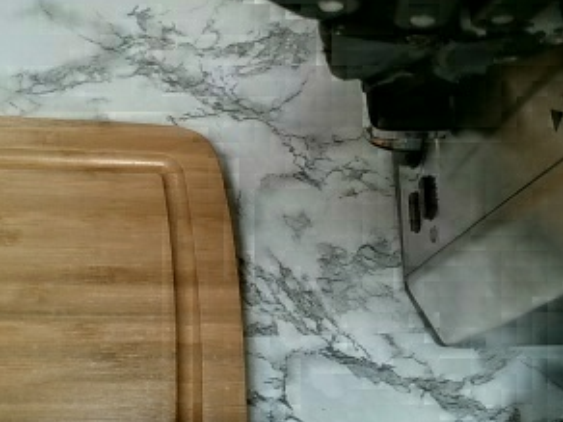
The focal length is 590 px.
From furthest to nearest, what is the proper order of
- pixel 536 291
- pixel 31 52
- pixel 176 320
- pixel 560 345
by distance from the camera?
pixel 31 52 > pixel 560 345 > pixel 176 320 > pixel 536 291

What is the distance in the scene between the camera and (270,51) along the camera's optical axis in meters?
0.303

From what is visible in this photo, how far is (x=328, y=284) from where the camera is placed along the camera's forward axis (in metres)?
0.265

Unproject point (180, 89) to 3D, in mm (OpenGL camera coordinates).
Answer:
(-50, 60, -291)

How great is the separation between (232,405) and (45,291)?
85mm

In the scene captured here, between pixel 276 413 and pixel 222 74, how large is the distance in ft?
0.531

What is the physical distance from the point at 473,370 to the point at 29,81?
24.3 centimetres

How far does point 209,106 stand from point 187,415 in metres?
0.143

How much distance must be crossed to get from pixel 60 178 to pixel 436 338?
0.169 metres

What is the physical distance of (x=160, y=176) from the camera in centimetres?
25.6

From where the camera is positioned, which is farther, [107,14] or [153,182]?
[107,14]

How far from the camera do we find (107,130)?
260mm

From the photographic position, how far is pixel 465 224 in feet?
0.609

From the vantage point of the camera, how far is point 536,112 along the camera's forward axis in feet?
0.474

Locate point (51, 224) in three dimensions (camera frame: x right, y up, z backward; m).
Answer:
(-0.094, -0.005, -0.244)

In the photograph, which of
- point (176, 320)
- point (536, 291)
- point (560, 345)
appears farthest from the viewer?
point (560, 345)

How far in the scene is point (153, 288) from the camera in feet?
0.786

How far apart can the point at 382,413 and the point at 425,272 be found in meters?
0.067

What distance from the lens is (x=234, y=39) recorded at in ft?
0.995

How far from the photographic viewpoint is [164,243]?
0.246 meters

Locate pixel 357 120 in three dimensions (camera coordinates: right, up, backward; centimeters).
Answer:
(3.8, 4.5, -29.4)

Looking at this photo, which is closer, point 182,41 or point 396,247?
point 396,247
